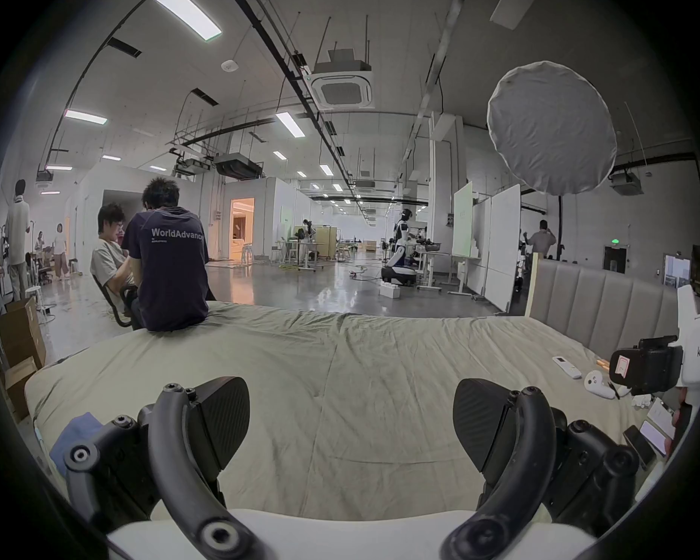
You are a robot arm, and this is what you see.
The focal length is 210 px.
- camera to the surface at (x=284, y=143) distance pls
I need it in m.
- 5.980 m.
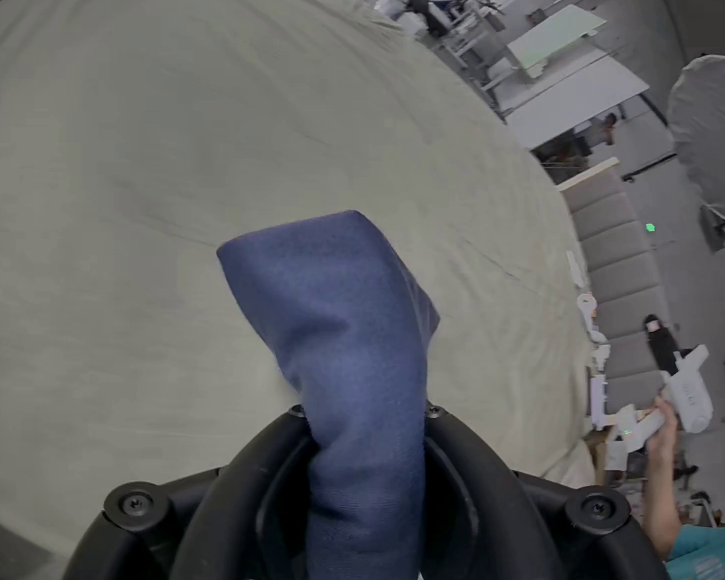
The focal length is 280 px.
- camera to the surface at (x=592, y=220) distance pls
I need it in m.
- 1.030 m.
